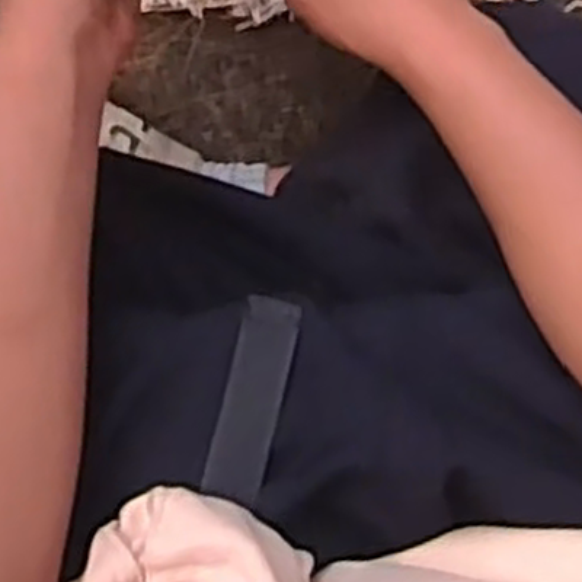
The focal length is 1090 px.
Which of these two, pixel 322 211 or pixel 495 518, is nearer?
pixel 495 518

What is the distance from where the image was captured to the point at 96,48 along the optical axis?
448mm

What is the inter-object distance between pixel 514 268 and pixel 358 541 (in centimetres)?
13.2

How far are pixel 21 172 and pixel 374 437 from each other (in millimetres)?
179

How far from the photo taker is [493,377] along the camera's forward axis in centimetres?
46.2

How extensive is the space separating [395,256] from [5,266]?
0.184 meters

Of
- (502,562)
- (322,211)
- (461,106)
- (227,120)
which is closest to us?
(502,562)

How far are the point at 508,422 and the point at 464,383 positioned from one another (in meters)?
0.024

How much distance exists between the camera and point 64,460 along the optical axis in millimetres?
451

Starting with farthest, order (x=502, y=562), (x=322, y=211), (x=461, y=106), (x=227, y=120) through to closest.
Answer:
(x=227, y=120) > (x=322, y=211) > (x=461, y=106) > (x=502, y=562)

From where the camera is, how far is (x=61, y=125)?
441mm

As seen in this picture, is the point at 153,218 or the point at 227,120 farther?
the point at 227,120

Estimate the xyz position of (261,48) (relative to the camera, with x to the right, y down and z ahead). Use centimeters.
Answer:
(-1.9, -15.0, 66.8)

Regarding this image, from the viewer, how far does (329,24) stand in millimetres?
519

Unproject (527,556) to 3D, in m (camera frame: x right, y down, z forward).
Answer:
(0.093, 0.103, 0.434)

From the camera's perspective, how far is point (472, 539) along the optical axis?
0.451 m

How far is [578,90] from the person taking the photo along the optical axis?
1.716 ft

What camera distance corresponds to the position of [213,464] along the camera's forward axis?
46.3 cm

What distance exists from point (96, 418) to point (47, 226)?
8.4 cm

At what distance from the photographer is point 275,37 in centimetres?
66.6

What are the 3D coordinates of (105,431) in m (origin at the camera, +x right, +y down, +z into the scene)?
(-0.075, 0.056, 0.467)

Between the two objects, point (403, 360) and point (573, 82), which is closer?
point (403, 360)

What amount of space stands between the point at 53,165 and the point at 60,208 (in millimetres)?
18
